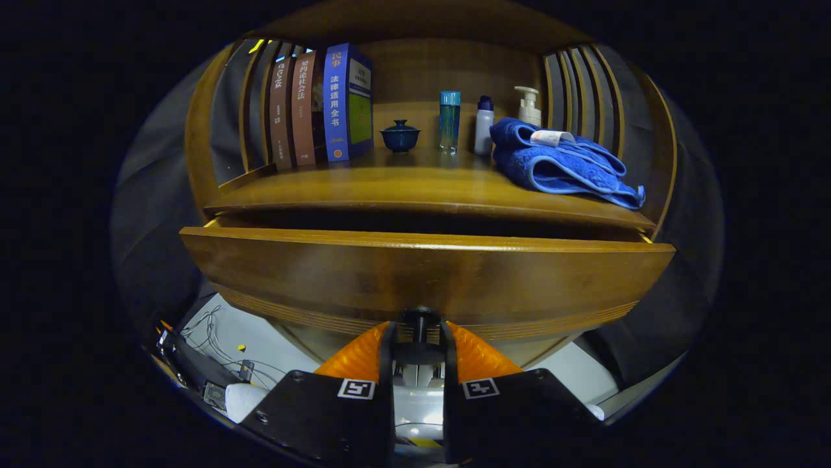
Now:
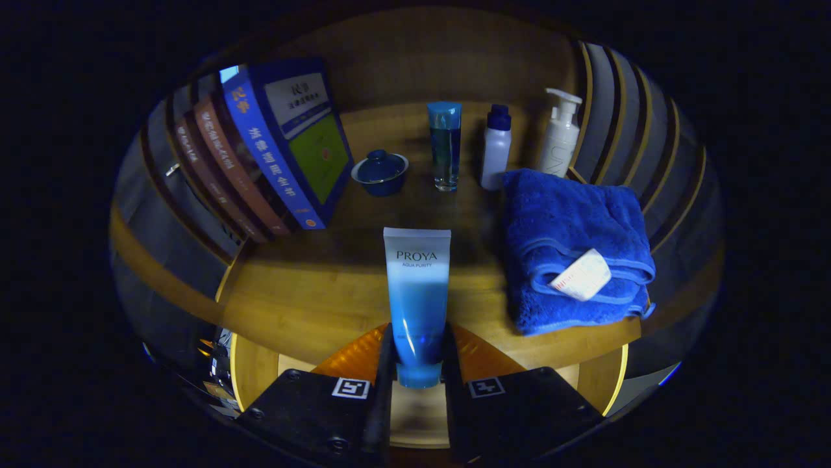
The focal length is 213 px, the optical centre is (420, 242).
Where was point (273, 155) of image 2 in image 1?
[339, 93]
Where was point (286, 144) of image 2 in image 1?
[348, 93]
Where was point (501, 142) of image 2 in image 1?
[487, 116]
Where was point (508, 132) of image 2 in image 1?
[491, 112]
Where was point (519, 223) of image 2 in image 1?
[501, 125]
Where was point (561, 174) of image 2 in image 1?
hidden
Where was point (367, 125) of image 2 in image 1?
[392, 114]
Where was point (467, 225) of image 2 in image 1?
[466, 160]
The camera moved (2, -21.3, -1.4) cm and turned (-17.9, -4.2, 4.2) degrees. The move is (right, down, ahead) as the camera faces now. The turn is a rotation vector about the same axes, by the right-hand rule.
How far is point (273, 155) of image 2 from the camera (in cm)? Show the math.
Same point in image 1: (339, 93)
Lens distortion: too large to triangulate
Estimated depth: about 16.5 cm
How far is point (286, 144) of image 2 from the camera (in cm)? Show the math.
Same point in image 1: (348, 93)
Lens distortion: too large to triangulate
Estimated depth: about 17.4 cm
